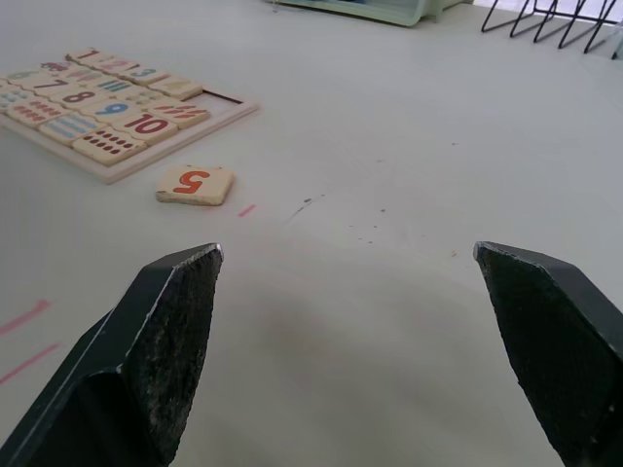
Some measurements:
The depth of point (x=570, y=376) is 65 mm.
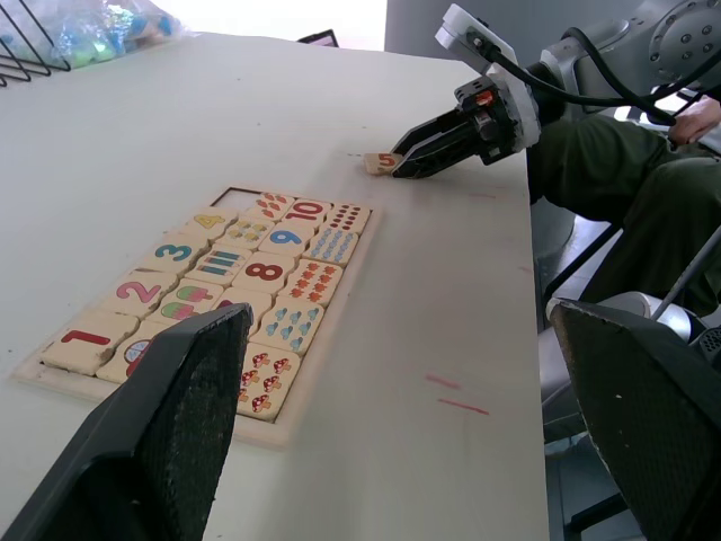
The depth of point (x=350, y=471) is 168 mm.
